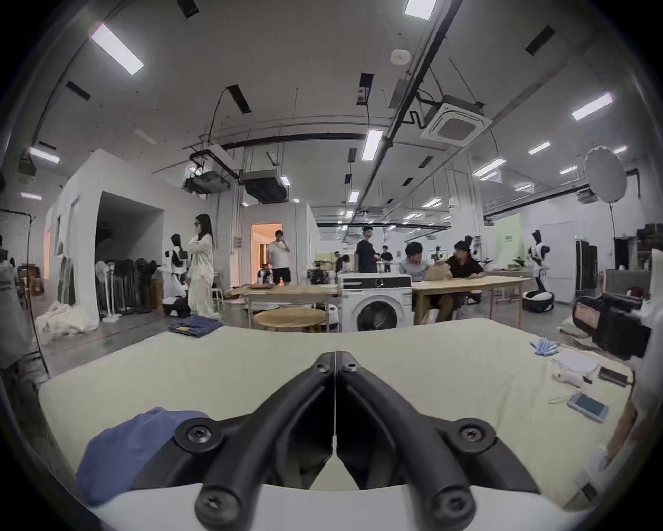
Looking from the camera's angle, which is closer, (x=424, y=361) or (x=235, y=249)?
(x=424, y=361)

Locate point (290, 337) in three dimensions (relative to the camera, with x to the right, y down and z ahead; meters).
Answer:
(-0.215, 0.378, 0.978)

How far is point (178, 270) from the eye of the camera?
297.7cm

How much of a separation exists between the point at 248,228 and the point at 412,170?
7.41 m

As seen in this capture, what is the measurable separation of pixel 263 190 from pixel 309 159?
120.21 inches

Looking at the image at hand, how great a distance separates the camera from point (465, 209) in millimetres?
5649

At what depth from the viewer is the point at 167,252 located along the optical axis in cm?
271.6

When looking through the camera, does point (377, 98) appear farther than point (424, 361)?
Yes

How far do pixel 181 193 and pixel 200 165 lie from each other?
0.92m

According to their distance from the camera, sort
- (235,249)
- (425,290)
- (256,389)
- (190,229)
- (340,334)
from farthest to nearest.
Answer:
1. (235,249)
2. (190,229)
3. (425,290)
4. (340,334)
5. (256,389)

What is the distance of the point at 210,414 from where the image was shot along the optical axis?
0.33m

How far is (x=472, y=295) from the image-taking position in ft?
11.82

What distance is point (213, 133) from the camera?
15.236 ft

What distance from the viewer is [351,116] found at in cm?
463.4

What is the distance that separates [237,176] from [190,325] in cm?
564.3

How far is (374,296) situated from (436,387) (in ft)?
3.50

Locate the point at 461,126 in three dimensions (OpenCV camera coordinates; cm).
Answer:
(220.6, -238.9, 231.0)

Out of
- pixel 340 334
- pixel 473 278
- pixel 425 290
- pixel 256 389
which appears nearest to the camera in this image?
pixel 256 389

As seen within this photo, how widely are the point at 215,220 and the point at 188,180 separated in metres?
1.59

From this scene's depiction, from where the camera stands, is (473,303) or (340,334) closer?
(340,334)

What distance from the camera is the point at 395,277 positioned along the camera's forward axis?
5.053 ft

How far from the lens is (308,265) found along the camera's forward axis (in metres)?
6.58

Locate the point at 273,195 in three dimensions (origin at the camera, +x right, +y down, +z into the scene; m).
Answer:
(-1.865, -2.239, 5.849)
